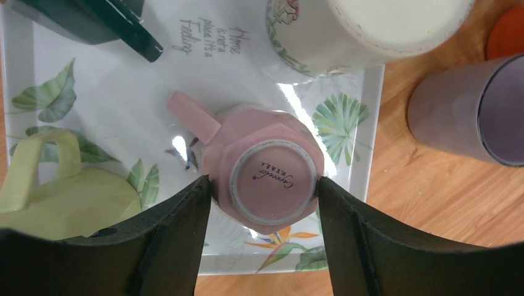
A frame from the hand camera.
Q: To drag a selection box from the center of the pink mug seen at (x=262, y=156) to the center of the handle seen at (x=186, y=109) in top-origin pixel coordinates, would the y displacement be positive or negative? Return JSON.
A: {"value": "negative"}
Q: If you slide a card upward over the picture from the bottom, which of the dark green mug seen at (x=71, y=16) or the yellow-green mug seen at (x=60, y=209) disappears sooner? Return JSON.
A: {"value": "the yellow-green mug"}
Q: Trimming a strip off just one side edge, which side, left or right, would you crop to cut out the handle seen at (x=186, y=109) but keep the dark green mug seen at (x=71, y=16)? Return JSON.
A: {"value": "right"}
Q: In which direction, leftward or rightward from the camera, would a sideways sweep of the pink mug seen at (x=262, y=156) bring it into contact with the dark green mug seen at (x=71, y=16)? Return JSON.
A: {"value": "leftward"}
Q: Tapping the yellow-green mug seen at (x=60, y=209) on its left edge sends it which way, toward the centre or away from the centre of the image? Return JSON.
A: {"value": "toward the centre"}
